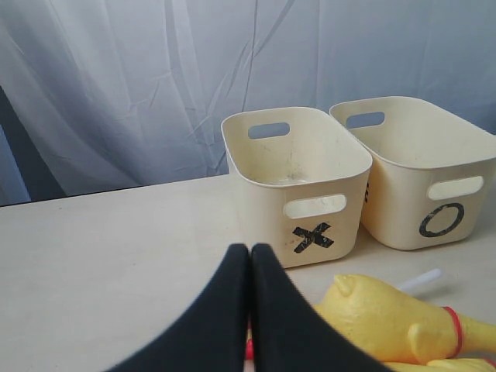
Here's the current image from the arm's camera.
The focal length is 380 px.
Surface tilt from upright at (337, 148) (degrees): 5
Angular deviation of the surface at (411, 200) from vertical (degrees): 4
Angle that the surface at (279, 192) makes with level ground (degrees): 89
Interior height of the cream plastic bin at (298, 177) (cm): 13.7
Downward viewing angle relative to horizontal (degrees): 32
